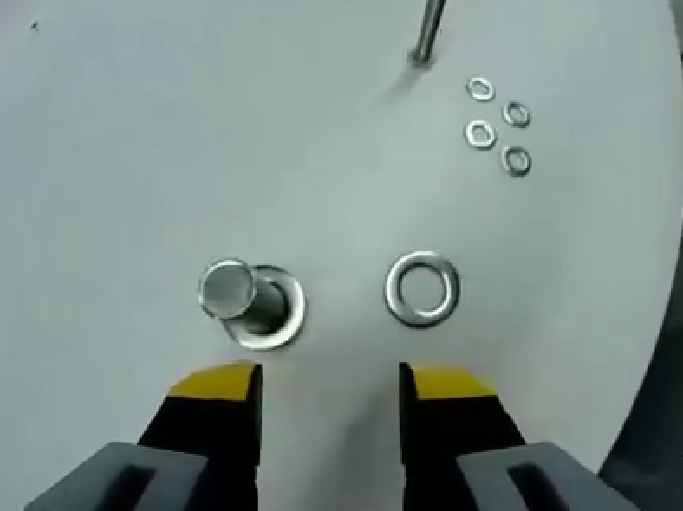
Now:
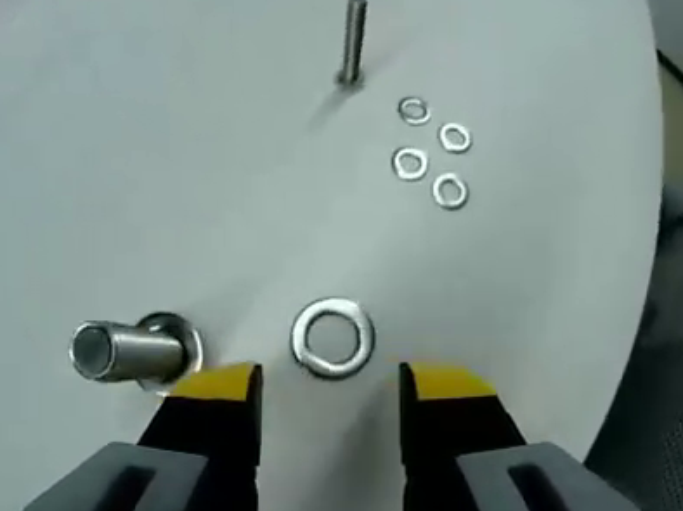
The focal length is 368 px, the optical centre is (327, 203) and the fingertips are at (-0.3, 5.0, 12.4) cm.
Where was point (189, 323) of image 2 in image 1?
[291, 276]
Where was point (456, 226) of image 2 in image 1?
[523, 191]
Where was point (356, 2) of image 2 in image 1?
out of view
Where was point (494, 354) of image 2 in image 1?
[548, 317]
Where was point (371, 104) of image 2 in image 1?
[441, 81]
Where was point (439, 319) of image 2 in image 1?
[512, 273]
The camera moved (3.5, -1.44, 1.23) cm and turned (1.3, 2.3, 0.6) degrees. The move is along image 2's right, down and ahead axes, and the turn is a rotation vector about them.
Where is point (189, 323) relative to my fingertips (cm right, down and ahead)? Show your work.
In image 1: (291, 276)
Lens distortion: too large to triangulate
Estimated depth: about 13.4 cm
Right of the camera: about -5.5 cm
Down from the camera: about 4.8 cm
From the fingertips = (right, down, depth) - fingertips = (-5.5, 4.8, 13.4) - (-0.3, 5.0, 12.4) = (-5.2, -0.2, 1.0) cm
Would closing now pinch that exact spot? no
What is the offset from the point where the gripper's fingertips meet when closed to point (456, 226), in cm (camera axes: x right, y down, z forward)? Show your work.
In image 1: (523, 191)
Lens distortion: too large to triangulate
Estimated depth: about 16.8 cm
Right of the camera: about 6.2 cm
Down from the camera: about 1.1 cm
From the fingertips = (right, down, depth) - fingertips = (6.2, 1.1, 16.8) - (-0.3, 5.0, 12.4) = (6.5, -3.9, 4.4) cm
Would closing now pinch that exact spot? no
